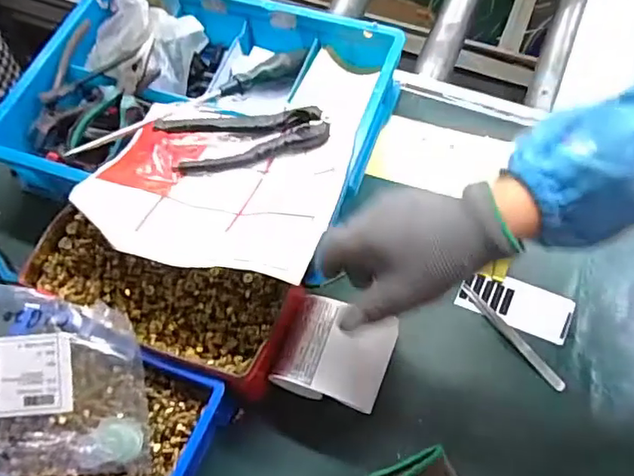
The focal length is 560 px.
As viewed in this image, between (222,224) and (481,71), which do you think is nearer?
(222,224)

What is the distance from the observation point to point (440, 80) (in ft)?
2.25

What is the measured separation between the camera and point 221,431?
48.7cm

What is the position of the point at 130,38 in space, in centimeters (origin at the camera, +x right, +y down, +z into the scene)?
(-20.5, -21.9, 62.1)

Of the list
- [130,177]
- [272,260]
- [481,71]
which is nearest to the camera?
[272,260]

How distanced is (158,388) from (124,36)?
38.2cm

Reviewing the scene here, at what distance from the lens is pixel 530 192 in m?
0.34

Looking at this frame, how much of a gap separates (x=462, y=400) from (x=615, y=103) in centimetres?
27.6

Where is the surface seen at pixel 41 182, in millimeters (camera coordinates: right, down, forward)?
(-301, -61, 620)

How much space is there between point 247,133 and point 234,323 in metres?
0.19

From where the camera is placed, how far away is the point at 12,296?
0.46 meters

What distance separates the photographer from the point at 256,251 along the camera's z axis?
0.44 meters

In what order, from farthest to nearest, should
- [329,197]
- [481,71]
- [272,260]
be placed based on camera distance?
[481,71] → [329,197] → [272,260]

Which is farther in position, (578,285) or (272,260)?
(578,285)

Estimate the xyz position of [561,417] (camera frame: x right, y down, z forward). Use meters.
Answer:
(0.215, 0.158, 0.481)

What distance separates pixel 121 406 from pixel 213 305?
0.374 feet

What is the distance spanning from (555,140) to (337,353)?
23.9 centimetres

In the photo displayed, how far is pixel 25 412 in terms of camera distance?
0.43 m

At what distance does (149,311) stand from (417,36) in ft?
2.50

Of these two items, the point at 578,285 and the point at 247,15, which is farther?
the point at 247,15

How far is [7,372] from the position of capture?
43.7cm

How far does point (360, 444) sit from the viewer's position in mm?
477

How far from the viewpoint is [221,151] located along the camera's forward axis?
564mm
